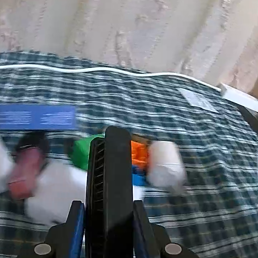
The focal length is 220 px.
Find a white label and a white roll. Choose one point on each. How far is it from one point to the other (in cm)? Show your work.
White label: pixel (196, 97), depth ≈ 46.1 cm
White roll: pixel (163, 165), depth ≈ 21.1 cm
Difference across the image ≈ 20.3 cm
Depth difference = 46.1 − 21.1 = 25.0 cm
Straight-line distance = √(difference across the image² + depth difference²) = √(20.3² + 25.0²) = 32.2 cm
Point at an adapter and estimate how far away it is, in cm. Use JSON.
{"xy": [241, 95], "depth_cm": 52.3}
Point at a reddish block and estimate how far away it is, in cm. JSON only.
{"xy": [26, 176], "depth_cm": 16.3}
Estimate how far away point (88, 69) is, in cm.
40.4
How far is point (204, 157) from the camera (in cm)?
29.1
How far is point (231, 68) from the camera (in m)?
0.50
